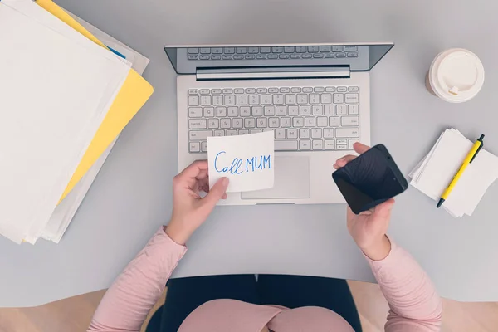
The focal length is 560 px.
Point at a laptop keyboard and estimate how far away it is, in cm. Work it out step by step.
Location: (277, 116)
Edge pixels: (189, 114), (358, 118)
Apparent span = sqrt((358 - 189)^2 + (118 - 114)^2) = 169 px
Real span: about 27.0 cm
Depth = focal length * real span / apparent span = 560 * 27.0 / 169 = 89.5 cm
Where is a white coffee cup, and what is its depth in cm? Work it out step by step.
Location: (456, 75)
Edge pixels: (426, 85), (483, 66)
Apparent span = sqrt((483 - 426)^2 + (85 - 66)^2) = 60 px
Real span: about 9.3 cm
Depth = focal length * real span / apparent span = 560 * 9.3 / 60 = 86.8 cm
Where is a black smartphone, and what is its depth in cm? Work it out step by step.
Location: (370, 179)
Edge pixels: (341, 192), (397, 166)
Apparent span = sqrt((397 - 341)^2 + (192 - 166)^2) = 62 px
Real span: about 8.5 cm
Depth = focal length * real span / apparent span = 560 * 8.5 / 62 = 76.8 cm
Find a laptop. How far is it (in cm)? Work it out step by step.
Location: (277, 105)
Edge pixels: (178, 94), (368, 120)
Apparent span = sqrt((368 - 178)^2 + (120 - 94)^2) = 192 px
Real span: about 30.7 cm
Depth = focal length * real span / apparent span = 560 * 30.7 / 192 = 89.5 cm
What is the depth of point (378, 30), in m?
0.912
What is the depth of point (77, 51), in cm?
79.5
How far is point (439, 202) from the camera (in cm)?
88.9
